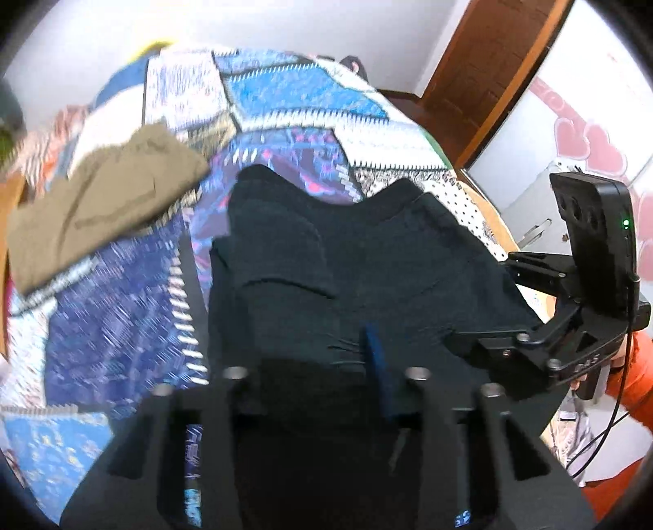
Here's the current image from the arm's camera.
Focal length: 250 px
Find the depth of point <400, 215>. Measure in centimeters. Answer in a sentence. Along the camera's viewing axis, point <400, 215> is 18.7 centimeters out.
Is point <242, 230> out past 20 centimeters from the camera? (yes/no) no
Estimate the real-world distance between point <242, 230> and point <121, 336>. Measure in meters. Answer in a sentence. The vector from point <242, 230> to point <121, 336> has a length of 0.151 meters.
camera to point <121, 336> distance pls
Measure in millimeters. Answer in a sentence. From the viewpoint of this photo, point <121, 336> is 154 millimeters away.
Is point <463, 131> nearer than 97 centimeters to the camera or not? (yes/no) no
